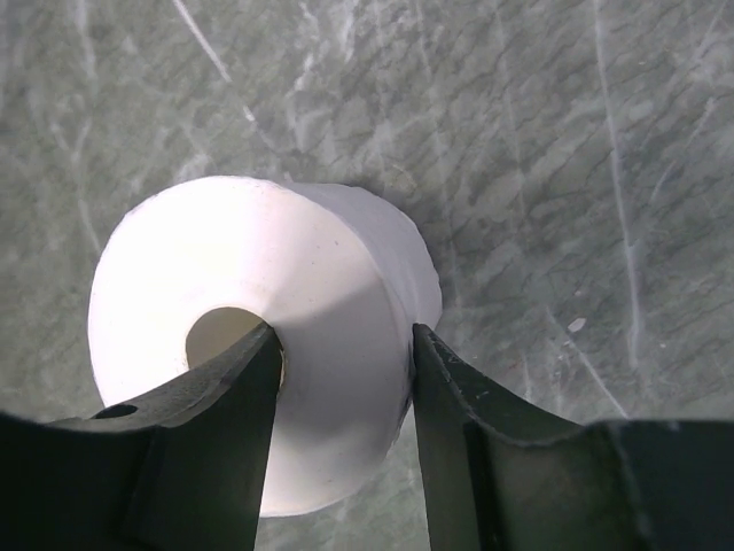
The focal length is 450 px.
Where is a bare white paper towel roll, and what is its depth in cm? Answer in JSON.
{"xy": [325, 261], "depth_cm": 12.7}
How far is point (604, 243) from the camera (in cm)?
20.4
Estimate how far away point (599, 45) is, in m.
0.191
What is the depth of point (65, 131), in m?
0.265
